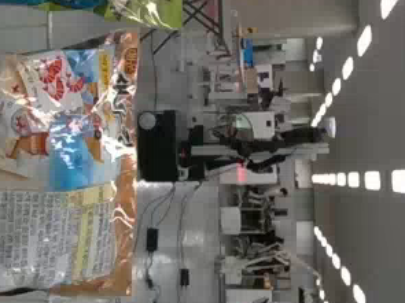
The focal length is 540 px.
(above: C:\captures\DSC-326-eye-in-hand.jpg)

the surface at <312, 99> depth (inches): 235.8
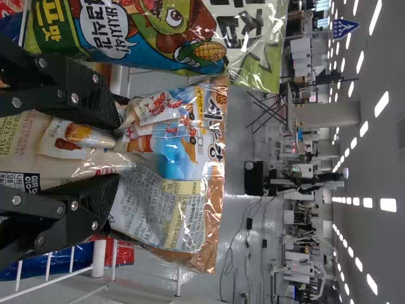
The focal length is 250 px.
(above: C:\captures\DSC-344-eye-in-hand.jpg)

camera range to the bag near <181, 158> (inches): 6.7
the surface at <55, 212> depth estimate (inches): 4.6
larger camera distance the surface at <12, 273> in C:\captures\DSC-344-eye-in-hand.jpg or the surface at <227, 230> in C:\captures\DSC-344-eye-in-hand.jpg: surface at <227, 230> in C:\captures\DSC-344-eye-in-hand.jpg
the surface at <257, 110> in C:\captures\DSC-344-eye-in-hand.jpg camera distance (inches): 176.6
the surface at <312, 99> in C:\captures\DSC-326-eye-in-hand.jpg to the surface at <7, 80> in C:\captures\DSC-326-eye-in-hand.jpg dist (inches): 231.6
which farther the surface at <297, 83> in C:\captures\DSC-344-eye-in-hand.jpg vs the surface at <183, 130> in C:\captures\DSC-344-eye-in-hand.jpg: surface at <297, 83> in C:\captures\DSC-344-eye-in-hand.jpg
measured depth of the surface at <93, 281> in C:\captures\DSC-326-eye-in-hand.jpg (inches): 13.1
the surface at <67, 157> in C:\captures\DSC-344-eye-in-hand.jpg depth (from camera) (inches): 6.2
